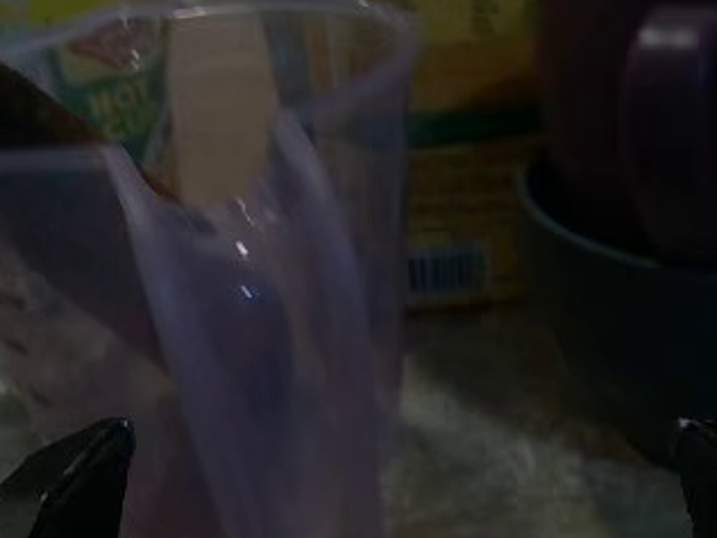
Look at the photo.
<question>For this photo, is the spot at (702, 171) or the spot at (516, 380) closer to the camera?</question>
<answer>the spot at (702, 171)</answer>
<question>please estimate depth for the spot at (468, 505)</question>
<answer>~9 inches</answer>
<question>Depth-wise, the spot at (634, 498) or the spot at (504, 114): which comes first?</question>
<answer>the spot at (634, 498)</answer>
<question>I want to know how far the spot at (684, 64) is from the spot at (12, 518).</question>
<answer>~5 inches</answer>
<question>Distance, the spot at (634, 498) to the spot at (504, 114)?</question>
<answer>~5 inches</answer>
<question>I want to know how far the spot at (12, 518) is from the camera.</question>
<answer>~3 inches</answer>
